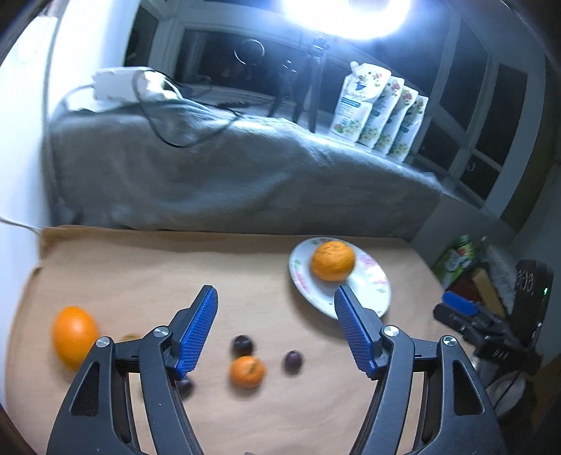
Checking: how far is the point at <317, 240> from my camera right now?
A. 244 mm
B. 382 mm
B
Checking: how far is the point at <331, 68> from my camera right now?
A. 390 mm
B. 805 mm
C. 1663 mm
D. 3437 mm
B
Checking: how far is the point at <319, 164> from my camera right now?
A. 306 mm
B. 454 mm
A
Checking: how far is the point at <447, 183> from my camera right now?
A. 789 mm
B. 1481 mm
B
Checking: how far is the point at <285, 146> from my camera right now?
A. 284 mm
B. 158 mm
A
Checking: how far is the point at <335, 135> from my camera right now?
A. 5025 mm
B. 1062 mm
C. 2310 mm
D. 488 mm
D
